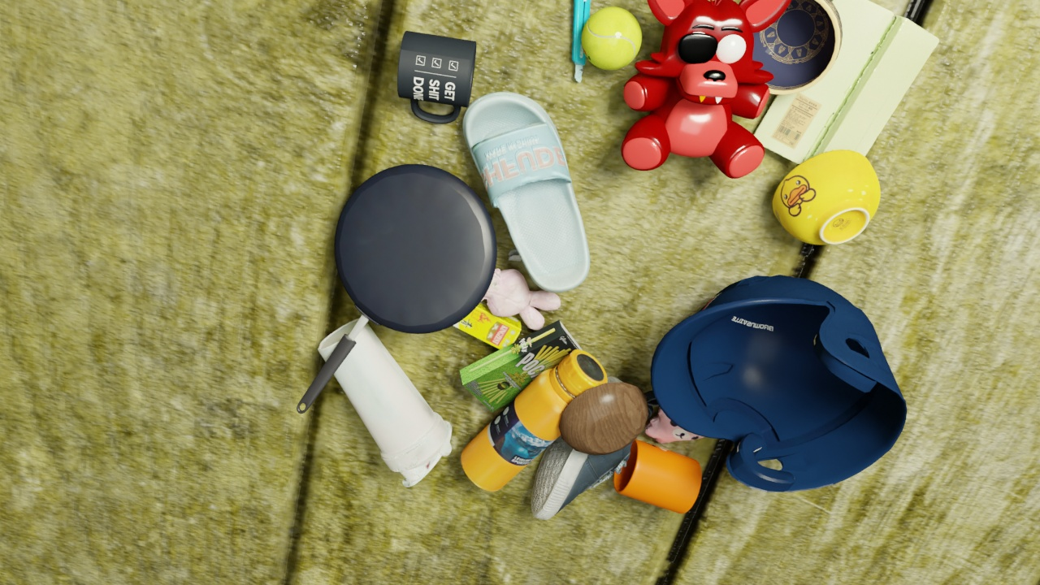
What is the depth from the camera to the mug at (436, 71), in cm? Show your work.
Edges: (435, 35), (435, 123)
Real span across the view ≈ 9.9 cm
Apparent span = 123 - 35 = 88 px
Focal length ≈ 750 px
Depth = focal length · real span / apparent span = 750 · 9.9 / 88 = 84.4 cm
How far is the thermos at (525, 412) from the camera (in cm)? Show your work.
Edges: (471, 481), (596, 359)
Real span across the view ≈ 23.0 cm
Apparent span = √((596 - 471)² + (481 - 359)²) = 175 px
Depth = focal length · real span / apparent span = 750 · 23.0 / 175 = 98.6 cm
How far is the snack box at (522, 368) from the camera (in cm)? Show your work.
Edges: (473, 395), (564, 326)
Real span across the view ≈ 15.0 cm
Apparent span = √((564 - 473)² + (395 - 326)²) = 114 px
Depth = focal length · real span / apparent span = 750 · 15.0 / 114 = 98.7 cm
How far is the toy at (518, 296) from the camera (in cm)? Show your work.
Edges: (491, 281), (559, 308)
Real span across the view ≈ 9.3 cm
Apparent span = √((559 - 491)² + (308 - 281)²) = 73 px
Depth = focal length · real span / apparent span = 750 · 9.3 / 73 = 95.5 cm
